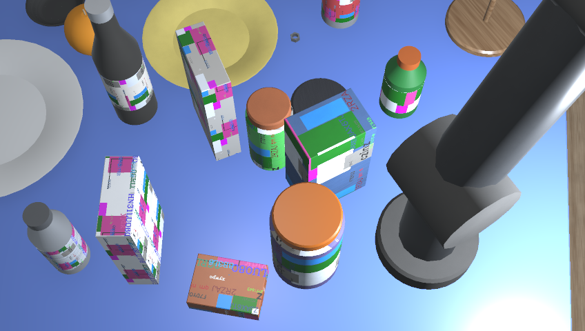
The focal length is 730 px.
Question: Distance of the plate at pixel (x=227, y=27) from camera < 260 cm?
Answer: Yes

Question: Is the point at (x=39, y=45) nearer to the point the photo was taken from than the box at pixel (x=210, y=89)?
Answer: No

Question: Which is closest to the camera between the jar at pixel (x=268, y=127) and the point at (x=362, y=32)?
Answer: The jar at pixel (x=268, y=127)

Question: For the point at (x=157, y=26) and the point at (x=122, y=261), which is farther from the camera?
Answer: The point at (x=157, y=26)

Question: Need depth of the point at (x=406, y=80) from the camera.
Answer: Approx. 95.4 cm

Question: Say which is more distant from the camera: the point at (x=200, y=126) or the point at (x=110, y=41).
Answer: The point at (x=200, y=126)

